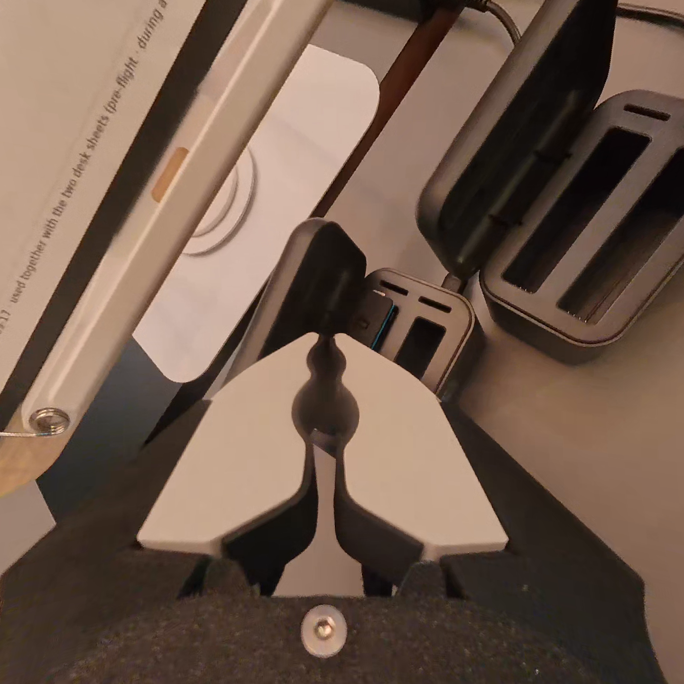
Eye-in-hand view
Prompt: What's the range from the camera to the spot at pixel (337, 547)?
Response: Approximately 18.9 centimetres.

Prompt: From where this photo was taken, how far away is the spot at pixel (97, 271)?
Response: Approximately 13.0 centimetres.

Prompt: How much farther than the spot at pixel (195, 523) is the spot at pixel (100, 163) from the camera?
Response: Approximately 5.7 centimetres.

